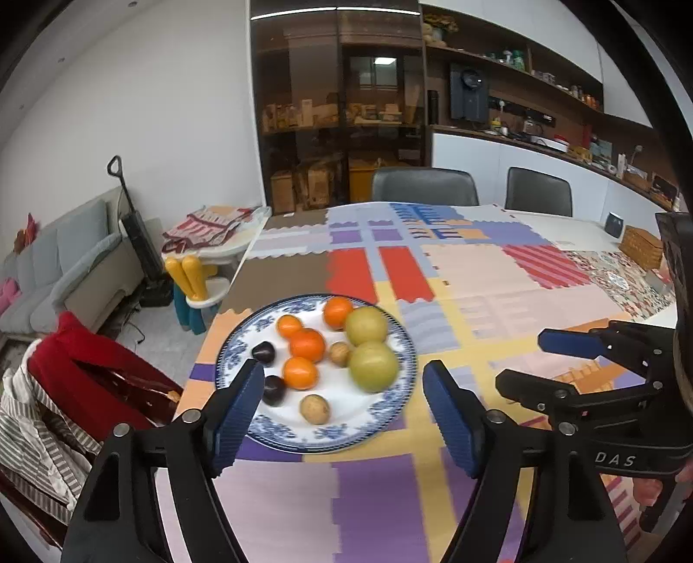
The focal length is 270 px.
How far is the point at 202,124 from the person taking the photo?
4.000 feet

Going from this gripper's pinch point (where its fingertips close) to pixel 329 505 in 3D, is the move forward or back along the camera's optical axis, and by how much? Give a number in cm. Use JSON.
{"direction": "forward", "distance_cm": 3.2}

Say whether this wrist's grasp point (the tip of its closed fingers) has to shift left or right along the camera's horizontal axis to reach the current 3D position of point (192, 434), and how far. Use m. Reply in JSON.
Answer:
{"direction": "left", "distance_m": 0.047}

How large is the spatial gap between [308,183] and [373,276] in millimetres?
1109

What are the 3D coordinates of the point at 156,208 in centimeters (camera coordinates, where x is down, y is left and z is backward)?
(-61.1, 133.4, -148.0)

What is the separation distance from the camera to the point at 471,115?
4.006 ft

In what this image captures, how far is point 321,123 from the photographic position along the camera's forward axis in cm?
111.8

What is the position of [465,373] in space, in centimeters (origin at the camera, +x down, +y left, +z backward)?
(8.6, -13.3, -26.1)

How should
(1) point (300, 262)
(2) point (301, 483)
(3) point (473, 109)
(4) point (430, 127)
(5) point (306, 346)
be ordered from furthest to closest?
(3) point (473, 109), (4) point (430, 127), (1) point (300, 262), (5) point (306, 346), (2) point (301, 483)

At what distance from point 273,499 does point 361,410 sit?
11.5cm

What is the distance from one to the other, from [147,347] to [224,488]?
1567mm

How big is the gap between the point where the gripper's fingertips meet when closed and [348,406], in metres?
0.13

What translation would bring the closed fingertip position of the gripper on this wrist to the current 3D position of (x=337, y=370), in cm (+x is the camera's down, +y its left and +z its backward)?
(4.5, 0.6, -14.3)

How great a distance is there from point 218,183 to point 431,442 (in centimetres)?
175.4

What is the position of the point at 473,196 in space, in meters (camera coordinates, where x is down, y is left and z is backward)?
(-0.328, -0.434, -0.771)

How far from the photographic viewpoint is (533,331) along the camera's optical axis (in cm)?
30.0

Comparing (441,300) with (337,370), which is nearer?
(337,370)

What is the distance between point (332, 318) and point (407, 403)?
5.07 inches

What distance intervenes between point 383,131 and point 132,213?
65.45 inches

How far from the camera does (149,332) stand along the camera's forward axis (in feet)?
4.54

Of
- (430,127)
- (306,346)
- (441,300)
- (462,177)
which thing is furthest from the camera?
(430,127)

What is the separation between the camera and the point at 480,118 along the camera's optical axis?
4.016 ft

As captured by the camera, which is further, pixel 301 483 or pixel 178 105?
pixel 178 105

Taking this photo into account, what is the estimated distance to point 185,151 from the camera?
1.30 m

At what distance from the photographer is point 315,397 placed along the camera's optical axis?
0.727ft

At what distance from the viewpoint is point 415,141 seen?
1.29 m

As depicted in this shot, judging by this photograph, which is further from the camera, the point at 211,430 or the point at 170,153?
the point at 170,153
